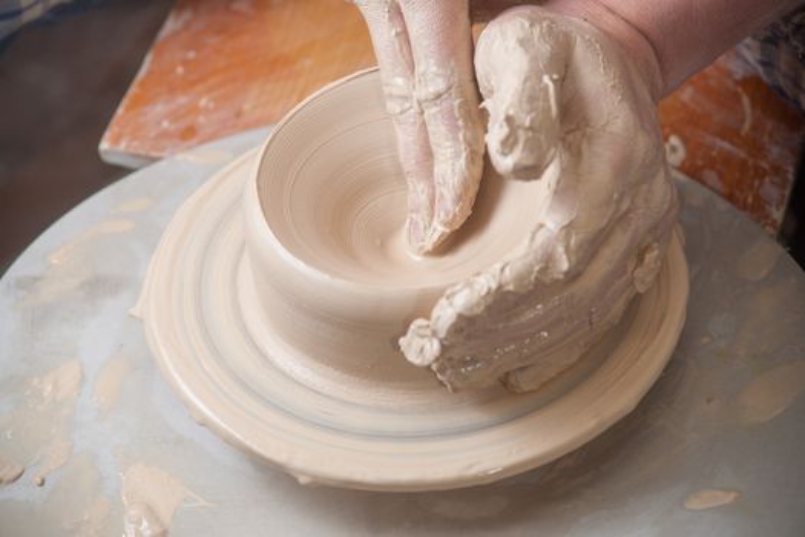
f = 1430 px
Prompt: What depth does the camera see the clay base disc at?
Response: about 585 mm

